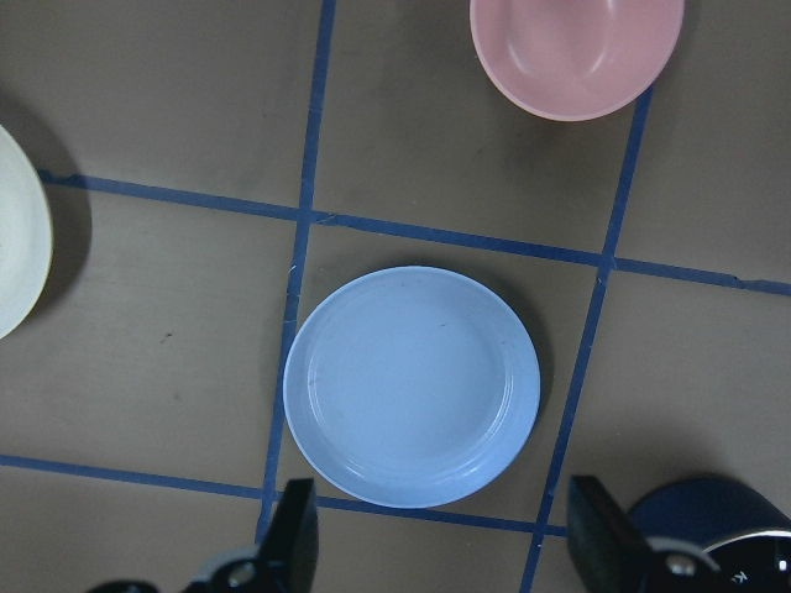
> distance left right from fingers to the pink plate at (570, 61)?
right: 0.108 m
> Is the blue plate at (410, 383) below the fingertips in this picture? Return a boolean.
false
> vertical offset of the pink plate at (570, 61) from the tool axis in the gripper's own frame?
up: 0.195 m
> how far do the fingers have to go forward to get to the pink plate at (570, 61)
0.267 m
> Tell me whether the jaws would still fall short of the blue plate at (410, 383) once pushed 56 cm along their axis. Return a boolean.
false
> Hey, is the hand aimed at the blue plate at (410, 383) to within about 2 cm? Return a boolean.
false
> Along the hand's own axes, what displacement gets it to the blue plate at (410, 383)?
left: 0.003 m, then down: 0.046 m, then forward: 0.299 m
